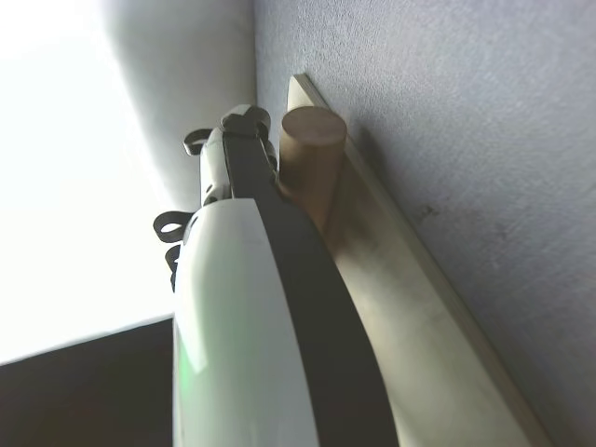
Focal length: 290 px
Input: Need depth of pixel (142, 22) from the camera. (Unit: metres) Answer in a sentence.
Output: Looking through the camera, pixel (142, 22) is about 0.188 metres away.
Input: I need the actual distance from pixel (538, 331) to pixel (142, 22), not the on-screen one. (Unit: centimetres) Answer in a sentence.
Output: The actual distance between pixel (538, 331) and pixel (142, 22) is close to 26.8 centimetres.
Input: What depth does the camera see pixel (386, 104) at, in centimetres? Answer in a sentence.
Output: The range from the camera to pixel (386, 104) is 10.5 centimetres.
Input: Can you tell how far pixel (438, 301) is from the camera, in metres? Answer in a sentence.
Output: The estimated depth of pixel (438, 301) from the camera is 0.099 metres.
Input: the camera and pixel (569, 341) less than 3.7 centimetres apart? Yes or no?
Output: no
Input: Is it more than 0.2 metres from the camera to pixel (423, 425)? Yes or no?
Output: no
